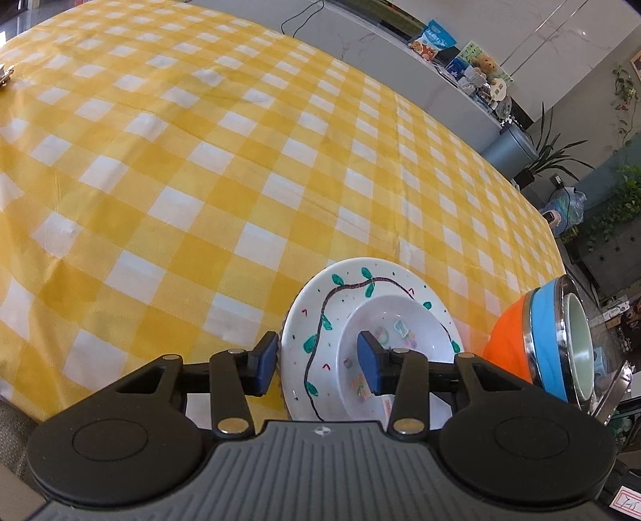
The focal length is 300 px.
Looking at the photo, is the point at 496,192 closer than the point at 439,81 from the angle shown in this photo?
Yes

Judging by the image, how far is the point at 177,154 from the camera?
17.4 centimetres

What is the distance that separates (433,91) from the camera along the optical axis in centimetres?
130.0

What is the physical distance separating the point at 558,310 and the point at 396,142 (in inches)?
9.93

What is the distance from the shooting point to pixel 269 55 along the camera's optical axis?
300 millimetres

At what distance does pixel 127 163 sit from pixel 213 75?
0.144 meters

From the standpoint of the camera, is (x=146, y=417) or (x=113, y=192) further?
(x=113, y=192)

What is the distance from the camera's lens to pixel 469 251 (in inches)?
11.34

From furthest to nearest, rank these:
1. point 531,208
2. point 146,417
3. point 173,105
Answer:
point 531,208
point 173,105
point 146,417

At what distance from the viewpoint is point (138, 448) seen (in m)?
0.048

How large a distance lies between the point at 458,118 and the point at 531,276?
141.0 centimetres

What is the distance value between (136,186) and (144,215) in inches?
0.89

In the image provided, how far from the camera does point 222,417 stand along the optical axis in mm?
64

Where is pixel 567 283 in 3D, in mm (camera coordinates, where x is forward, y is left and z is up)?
(185, -203, -13)

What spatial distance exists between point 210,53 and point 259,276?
0.270 meters

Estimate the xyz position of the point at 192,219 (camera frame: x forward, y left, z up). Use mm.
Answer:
(161, 74, 28)

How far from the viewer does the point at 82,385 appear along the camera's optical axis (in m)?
0.095

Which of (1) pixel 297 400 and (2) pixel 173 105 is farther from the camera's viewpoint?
(2) pixel 173 105

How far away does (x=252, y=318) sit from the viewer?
15.2 centimetres

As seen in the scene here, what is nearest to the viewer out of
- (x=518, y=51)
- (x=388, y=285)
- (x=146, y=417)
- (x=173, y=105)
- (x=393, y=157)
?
(x=146, y=417)

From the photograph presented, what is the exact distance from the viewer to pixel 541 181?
5.942 ft

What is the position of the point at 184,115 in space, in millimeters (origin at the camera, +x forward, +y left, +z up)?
(194, 106, 119)

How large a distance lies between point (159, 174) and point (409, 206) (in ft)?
0.698
